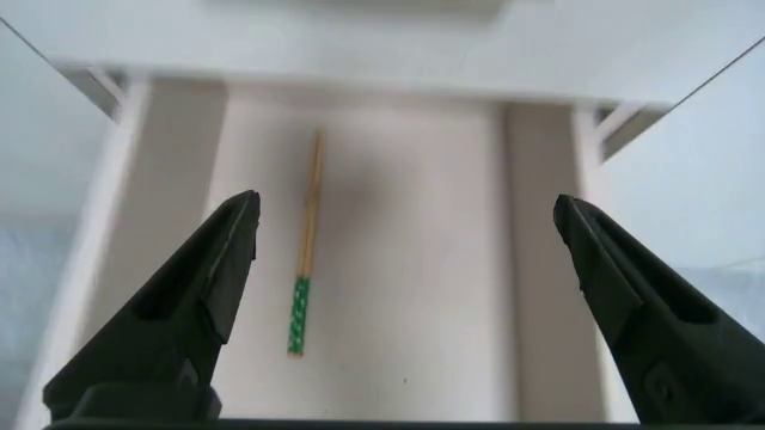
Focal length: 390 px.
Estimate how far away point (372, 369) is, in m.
0.361
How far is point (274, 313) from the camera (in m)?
0.373
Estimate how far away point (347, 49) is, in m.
0.229
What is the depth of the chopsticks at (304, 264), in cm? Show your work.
Actual size ≈ 23.4 cm
Opposite edges: (294, 355), (319, 131)
Size in the image = √((319 - 294)² + (355 - 131)²) = 225 px
Depth = focal length · actual size / size in the image = 390 · 23.4 / 225 = 40.6 cm
